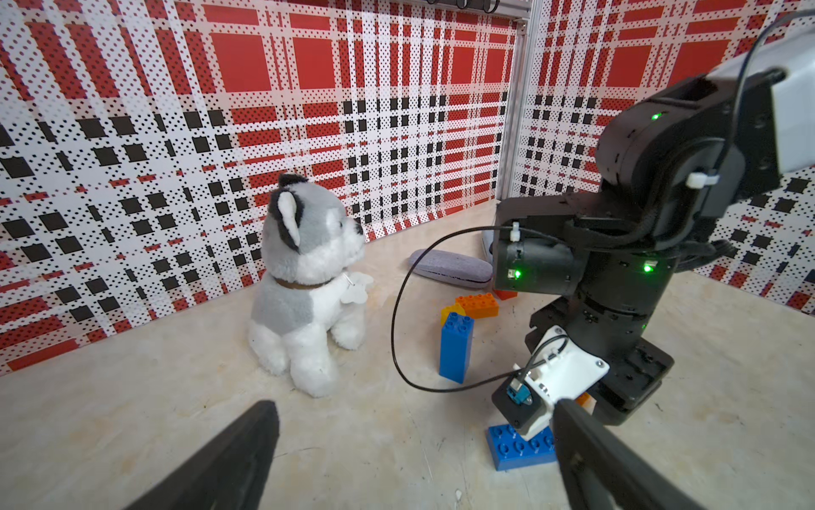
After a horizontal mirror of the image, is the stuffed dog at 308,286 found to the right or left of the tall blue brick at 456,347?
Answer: right
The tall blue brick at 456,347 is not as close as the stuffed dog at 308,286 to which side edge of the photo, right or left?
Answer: left
